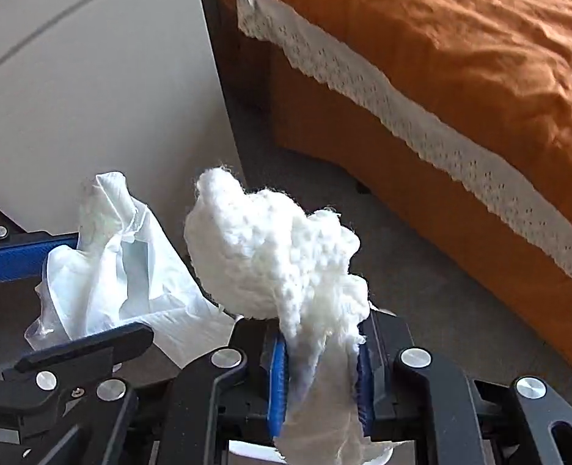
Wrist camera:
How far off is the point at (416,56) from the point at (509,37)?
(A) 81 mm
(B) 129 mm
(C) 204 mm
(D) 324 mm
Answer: (B) 129 mm
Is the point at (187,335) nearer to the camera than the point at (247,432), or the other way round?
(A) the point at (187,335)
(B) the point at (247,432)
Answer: (B) the point at (247,432)
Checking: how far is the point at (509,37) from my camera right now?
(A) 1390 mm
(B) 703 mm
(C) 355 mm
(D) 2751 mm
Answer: (C) 355 mm
